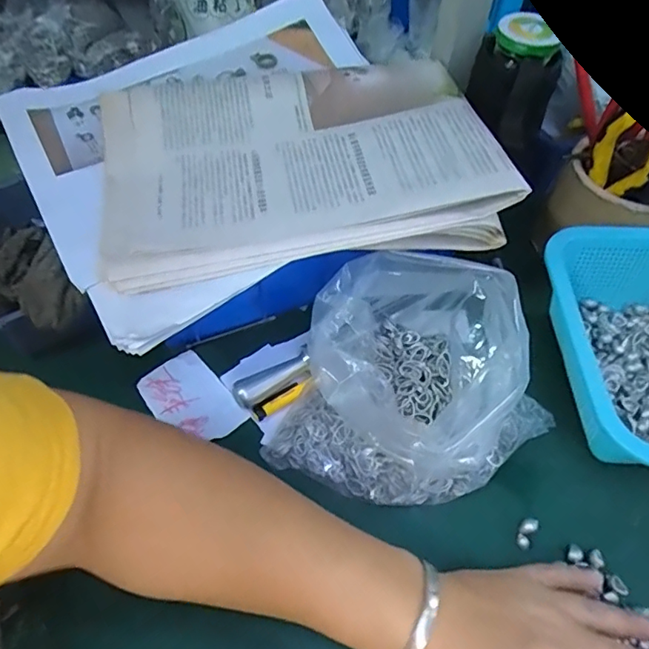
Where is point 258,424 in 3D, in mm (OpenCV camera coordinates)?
(-47, 73, 380)

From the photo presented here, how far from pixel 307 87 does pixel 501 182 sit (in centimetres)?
18.1

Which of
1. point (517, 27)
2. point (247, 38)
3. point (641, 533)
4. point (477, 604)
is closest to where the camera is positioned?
point (477, 604)

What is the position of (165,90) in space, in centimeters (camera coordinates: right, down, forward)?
(-12.9, -19.0, 42.6)

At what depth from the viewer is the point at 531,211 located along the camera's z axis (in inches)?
19.91

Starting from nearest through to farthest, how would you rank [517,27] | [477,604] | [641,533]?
[477,604] → [641,533] → [517,27]

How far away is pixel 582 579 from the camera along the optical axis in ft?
1.037

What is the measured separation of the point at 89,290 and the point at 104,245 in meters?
0.038

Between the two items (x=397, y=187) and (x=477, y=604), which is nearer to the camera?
(x=477, y=604)

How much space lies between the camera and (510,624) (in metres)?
0.266

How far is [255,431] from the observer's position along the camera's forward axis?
38.0 cm

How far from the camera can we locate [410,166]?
0.368 m

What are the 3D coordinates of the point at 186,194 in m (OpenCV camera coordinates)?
(-0.096, -0.091, 0.367)

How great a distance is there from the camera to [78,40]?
162.8 cm

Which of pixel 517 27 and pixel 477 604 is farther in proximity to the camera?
pixel 517 27

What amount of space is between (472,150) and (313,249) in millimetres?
135

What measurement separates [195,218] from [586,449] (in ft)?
1.046

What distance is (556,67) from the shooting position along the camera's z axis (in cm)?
40.1

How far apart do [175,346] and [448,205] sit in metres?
0.226

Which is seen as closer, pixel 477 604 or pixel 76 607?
pixel 477 604

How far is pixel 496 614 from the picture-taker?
26.8 centimetres

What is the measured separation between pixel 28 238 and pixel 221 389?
0.180 m

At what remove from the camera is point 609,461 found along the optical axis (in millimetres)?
370
